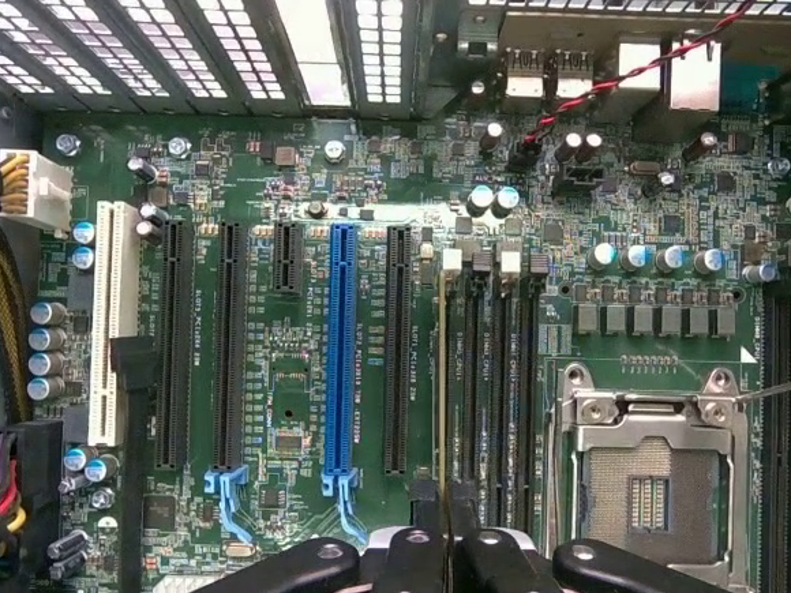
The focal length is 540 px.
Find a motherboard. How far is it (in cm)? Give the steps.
Pixel: (381, 307)
Edge pixels: (46, 375), (769, 373)
Span in the image = √((769 − 46)² + (375 − 373)²) = 723 px
True span ≈ 27.1 cm
Distance = focal length × true span ÷ span in the image = 540 × 27.1 ÷ 723 = 20.2 cm
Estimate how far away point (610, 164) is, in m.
0.205
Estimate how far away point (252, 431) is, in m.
0.200
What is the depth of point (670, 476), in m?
0.199
